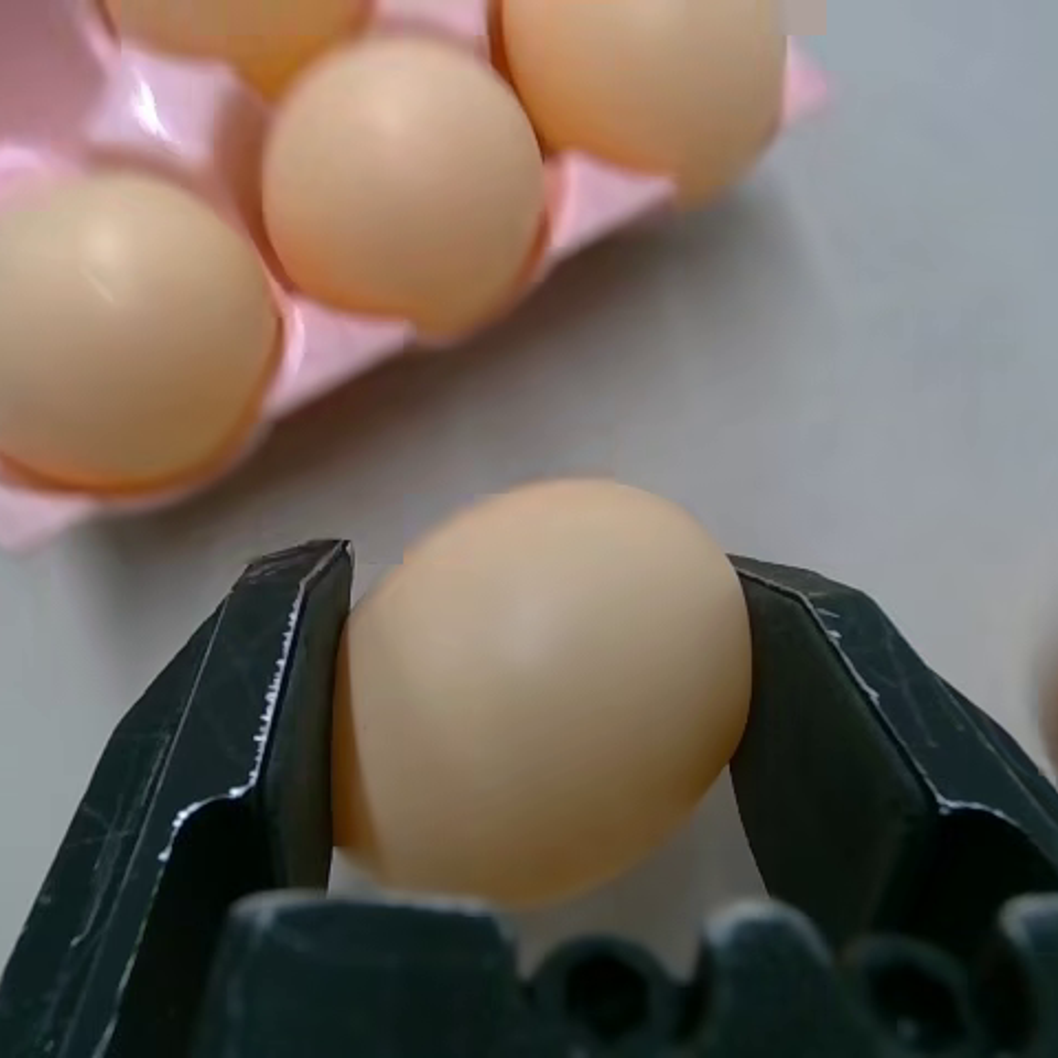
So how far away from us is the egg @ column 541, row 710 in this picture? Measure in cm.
7 cm
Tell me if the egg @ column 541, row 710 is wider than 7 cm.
No
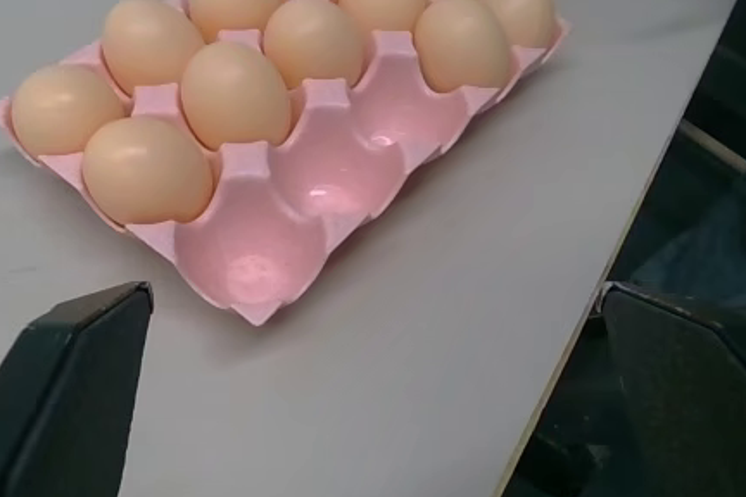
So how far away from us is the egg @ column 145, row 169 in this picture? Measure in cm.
22 cm
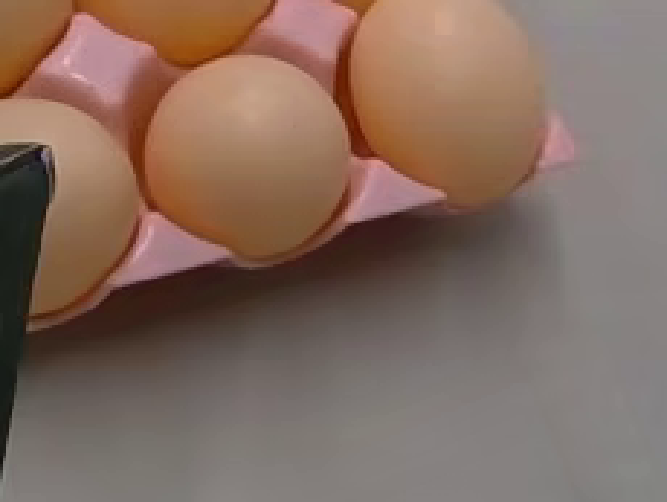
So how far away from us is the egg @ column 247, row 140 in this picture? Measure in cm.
21 cm
